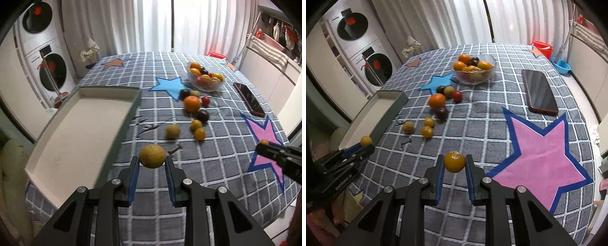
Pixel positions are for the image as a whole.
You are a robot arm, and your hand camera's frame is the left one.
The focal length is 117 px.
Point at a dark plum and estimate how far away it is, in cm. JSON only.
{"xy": [202, 115], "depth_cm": 22.4}
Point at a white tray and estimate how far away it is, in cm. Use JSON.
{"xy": [79, 131], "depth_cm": 22.9}
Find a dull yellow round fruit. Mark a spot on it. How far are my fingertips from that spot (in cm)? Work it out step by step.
Where the fingertips would meet: pixel (152, 160), depth: about 13.1 cm
Dull yellow round fruit: pixel (152, 156), depth: about 11.0 cm
Forward = object depth - fingertip depth = 11.0 - 13.1 = -2.1 cm
Right of the fingertips: about 0.0 cm
Down from the fingertips: about -0.9 cm
Distance = sqrt(forward^2 + right^2 + down^2) = sqrt((-2.1)^2 + 0.0^2 + (-0.9)^2) = 2.3 cm
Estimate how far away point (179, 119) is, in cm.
24.0
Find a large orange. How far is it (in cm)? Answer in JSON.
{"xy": [191, 104], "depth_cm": 23.3}
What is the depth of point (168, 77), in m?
0.350
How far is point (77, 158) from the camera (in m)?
0.186
